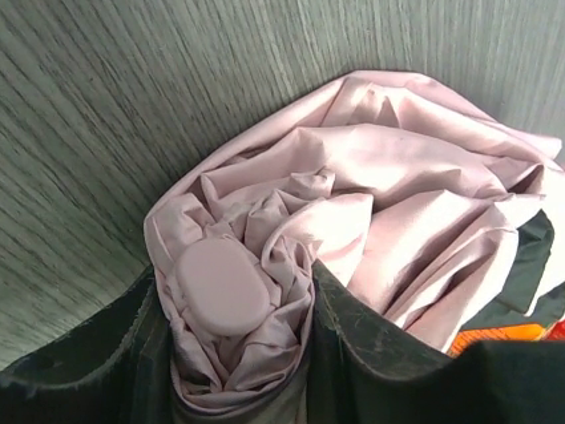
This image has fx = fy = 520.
(1) What is the distance between the camera and the spot at pixel (410,128)?
Solution: about 18.2 centimeters
(2) Can the camera see the rounded pink cap right now?
Solution: yes
(3) Which one is farther, camera-wise: the spot at pixel (43,269) or the spot at pixel (539,120)?
Solution: the spot at pixel (539,120)
